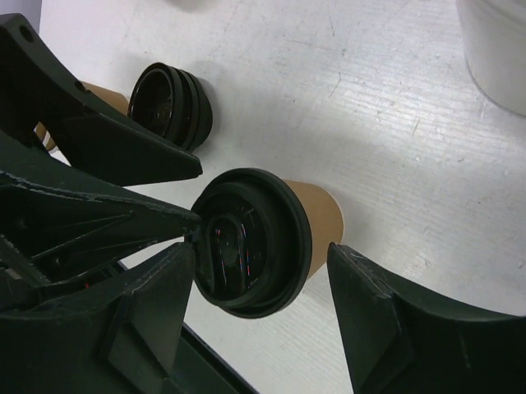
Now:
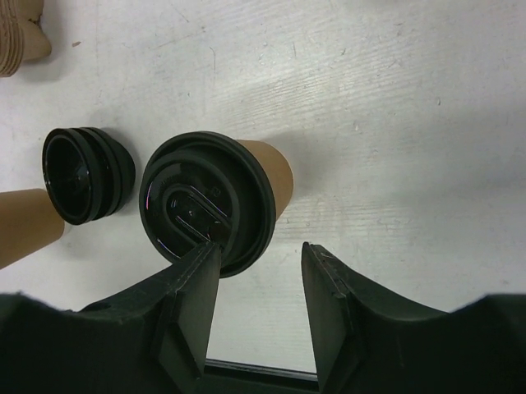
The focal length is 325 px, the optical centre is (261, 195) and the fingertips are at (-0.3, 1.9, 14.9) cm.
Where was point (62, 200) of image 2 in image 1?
[135, 124]
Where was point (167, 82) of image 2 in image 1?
[281, 77]
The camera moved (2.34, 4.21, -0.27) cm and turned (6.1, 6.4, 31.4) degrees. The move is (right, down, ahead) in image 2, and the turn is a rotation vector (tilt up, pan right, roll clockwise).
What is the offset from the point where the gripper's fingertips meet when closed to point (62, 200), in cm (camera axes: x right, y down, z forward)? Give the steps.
Match in image 1: (135, 124)
Lens distortion: small
With the camera's turn undone = (135, 124) rotated by (-6.1, -6.4, -31.4) degrees = (83, 244)
Disparity in y = 244 - 200 = 44 px
Pixels from centre = 244 - 195 = 49 px
Depth = (focal length * move down - pixels from centre * move ahead) / disparity = (325 * 4.21 - 49 * (-0.27)) / 44 = (1368.25 - (-13.23)) / 44 = 1381.48 / 44 = 31.4 cm
Right of the camera ≈ -19.5 cm
Down from the camera ≈ 0.5 cm
Offset = (right, down, depth) - fingertips = (-19.5, 0.5, 31.4) - (-0.3, 1.9, 14.9) = (-19.2, -1.4, 16.5) cm
Is that point where the fingertips would close? no
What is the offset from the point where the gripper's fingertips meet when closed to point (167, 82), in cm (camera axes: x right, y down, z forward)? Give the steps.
Match in image 1: (281, 77)
Lens distortion: small
With the camera's turn undone = (281, 77) rotated by (-6.1, -6.4, -31.4) degrees = (192, 129)
Disparity in y = 129 - 82 = 47 px
Pixels from centre = 129 - 195 = -66 px
Depth = (focal length * move down - pixels from centre * move ahead) / disparity = (325 * 4.21 - (-66) * (-0.27)) / 47 = (1368.25 - 17.82) / 47 = 1350.43 / 47 = 28.7 cm
Right of the camera ≈ -8.4 cm
Down from the camera ≈ -10.1 cm
Offset = (right, down, depth) - fingertips = (-8.4, -10.1, 28.7) - (-0.3, 1.9, 14.9) = (-8.1, -12.0, 13.8) cm
Is that point where the fingertips would close? no
